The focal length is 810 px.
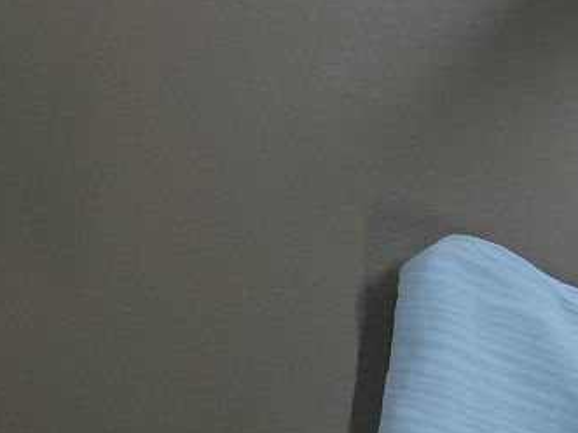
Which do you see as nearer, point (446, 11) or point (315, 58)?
point (315, 58)

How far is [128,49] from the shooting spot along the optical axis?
328mm

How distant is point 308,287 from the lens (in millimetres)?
329

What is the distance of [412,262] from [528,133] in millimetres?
106

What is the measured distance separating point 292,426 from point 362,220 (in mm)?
90

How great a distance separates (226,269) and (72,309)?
61 mm

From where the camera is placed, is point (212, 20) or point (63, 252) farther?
point (212, 20)

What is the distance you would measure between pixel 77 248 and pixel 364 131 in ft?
0.447

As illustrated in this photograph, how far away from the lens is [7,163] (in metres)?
0.297

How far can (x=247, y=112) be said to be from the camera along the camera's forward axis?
341 mm

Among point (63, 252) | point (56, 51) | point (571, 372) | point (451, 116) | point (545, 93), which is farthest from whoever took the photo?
point (545, 93)

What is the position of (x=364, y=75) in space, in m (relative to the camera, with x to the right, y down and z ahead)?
(0.034, -0.064, 0.368)

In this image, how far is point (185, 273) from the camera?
0.311 metres

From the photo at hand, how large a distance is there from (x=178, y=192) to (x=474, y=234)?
13.4 centimetres

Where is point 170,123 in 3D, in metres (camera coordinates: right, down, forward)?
(-0.048, -0.038, 0.326)

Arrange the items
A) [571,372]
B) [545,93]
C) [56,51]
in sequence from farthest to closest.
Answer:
[545,93] → [571,372] → [56,51]

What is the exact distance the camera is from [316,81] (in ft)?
1.175

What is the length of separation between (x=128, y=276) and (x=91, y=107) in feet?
0.228

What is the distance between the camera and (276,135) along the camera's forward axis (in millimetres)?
343

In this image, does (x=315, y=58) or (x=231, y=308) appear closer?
(x=231, y=308)

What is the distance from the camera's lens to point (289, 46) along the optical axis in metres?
0.358

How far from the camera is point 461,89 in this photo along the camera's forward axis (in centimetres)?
38.6

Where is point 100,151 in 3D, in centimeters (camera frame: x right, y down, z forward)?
(-7.4, -2.5, 31.2)
